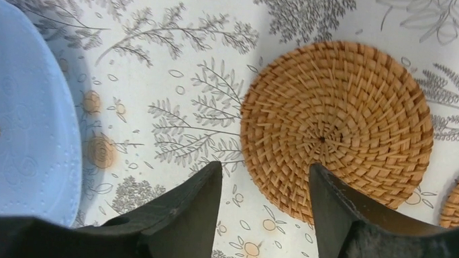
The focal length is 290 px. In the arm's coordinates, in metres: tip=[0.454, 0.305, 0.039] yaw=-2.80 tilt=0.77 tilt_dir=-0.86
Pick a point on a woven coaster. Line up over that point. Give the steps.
Woven coaster: pixel (335, 111)
Where the gripper would land: (280, 154)
Gap right in the picture ≈ 0.032 m
Gap up in the picture ≈ 0.027 m
Picture right, in the arm's axes = (cos(yaw), sin(yaw)) = (cos(-2.80), sin(-2.80)) = (-0.942, -0.335)
Picture up, in the arm's axes = (-sin(yaw), cos(yaw)) = (0.335, -0.942)
Move = gap right × picture right + gap up × picture up = 0.032 × (-0.942, -0.335) + 0.027 × (0.335, -0.942) = (-0.021, -0.036) m
New position = tip + move = (0.454, 0.305) + (-0.021, -0.036) = (0.433, 0.269) m
Distance to move = √((-0.021)² + (-0.036)²) = 0.042 m
Lined up before the move (within 0.02 m)? 0.042 ≥ 0.02, so no
